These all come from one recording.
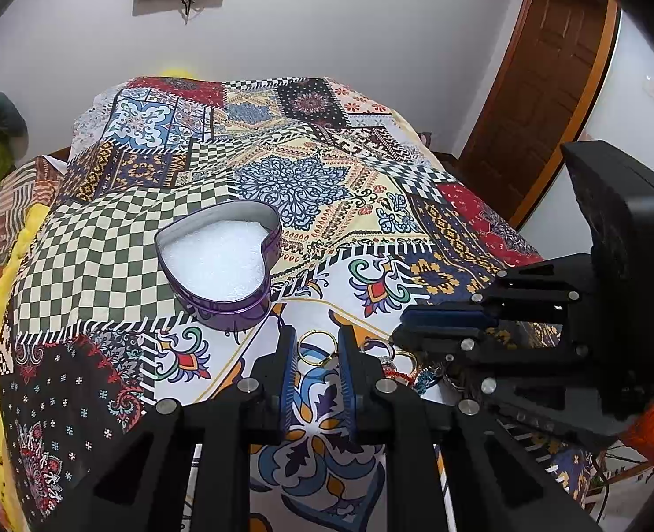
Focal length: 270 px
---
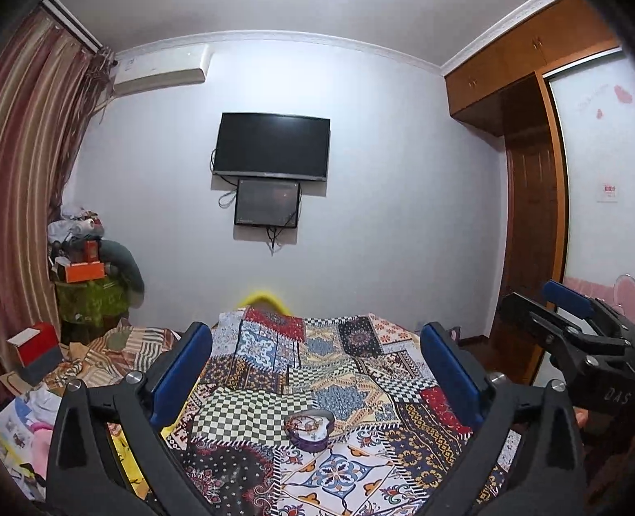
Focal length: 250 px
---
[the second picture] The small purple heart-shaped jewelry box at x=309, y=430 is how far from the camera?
0.392 m.
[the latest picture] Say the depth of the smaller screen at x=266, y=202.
Roughly 1.483 m from the viewpoint.
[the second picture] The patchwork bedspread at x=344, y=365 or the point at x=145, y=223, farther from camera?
It would be the point at x=145, y=223.
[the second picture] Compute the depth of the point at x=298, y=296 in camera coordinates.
Somewhere near 1.663 m.
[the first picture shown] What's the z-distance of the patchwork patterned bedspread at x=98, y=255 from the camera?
0.178 m from the camera.
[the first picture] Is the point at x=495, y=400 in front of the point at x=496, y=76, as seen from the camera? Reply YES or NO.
YES
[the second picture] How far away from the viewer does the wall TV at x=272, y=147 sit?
It's 1.442 m away.
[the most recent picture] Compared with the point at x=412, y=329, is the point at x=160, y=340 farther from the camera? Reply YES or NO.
NO
